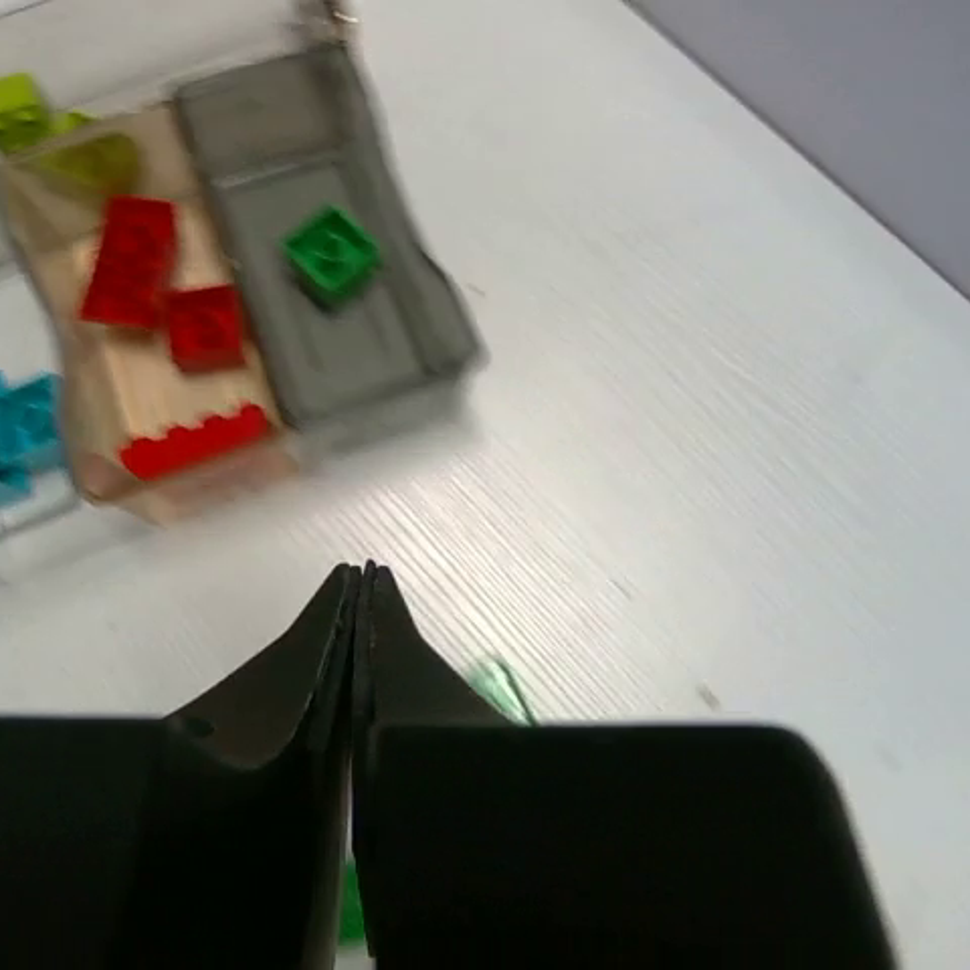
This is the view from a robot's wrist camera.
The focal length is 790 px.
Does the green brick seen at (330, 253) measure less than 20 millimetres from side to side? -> no
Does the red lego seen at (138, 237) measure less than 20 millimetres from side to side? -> no
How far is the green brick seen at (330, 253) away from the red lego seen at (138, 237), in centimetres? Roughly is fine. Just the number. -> 9
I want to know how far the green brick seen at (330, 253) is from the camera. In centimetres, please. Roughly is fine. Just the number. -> 36
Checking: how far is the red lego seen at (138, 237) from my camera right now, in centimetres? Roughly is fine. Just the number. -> 36
